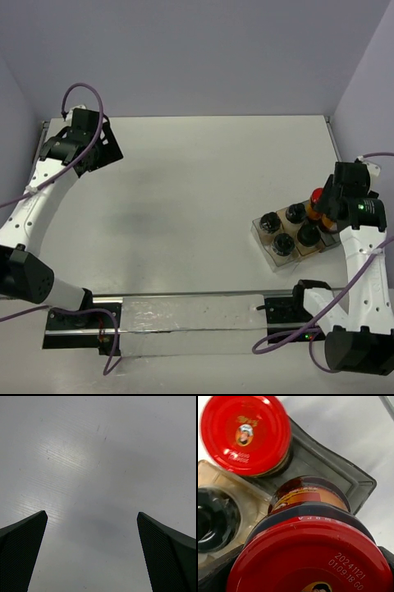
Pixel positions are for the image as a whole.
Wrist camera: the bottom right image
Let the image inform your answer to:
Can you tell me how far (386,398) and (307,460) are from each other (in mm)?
132

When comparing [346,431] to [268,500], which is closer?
[268,500]

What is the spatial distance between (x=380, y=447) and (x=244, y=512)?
0.621ft

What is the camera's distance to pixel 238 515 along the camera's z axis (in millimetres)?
246

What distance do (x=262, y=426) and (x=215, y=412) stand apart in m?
0.035

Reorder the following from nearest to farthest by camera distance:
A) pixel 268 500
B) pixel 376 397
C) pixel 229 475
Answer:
pixel 229 475 < pixel 268 500 < pixel 376 397

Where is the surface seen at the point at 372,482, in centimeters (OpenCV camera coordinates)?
(8.1, -1.2, 27.7)

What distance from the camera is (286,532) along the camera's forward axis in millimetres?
96

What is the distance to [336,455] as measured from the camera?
0.329 m

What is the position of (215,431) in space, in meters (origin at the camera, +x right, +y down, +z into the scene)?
(-0.057, -0.044, 0.202)

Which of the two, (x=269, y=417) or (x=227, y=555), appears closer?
(x=227, y=555)

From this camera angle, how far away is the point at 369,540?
98mm

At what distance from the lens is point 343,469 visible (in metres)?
0.337

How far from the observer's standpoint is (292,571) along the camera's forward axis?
0.315ft

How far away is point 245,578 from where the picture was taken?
3.81 inches

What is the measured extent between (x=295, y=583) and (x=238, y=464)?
12.6 cm

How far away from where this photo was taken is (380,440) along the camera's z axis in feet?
1.107
